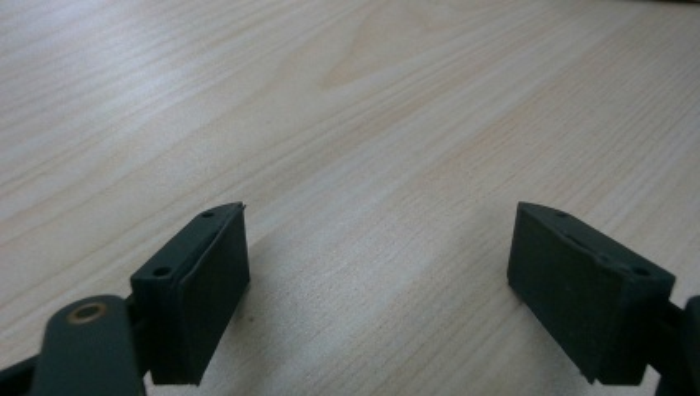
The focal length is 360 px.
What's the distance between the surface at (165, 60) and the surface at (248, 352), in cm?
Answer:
roughly 12.5 cm
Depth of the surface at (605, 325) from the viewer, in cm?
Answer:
roughly 6.4 cm
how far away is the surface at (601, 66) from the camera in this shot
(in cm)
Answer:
roughly 15.2 cm
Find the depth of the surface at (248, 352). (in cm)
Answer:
roughly 9.6 cm
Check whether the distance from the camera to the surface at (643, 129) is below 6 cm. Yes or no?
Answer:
no
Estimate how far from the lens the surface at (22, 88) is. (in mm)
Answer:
roughly 142 mm
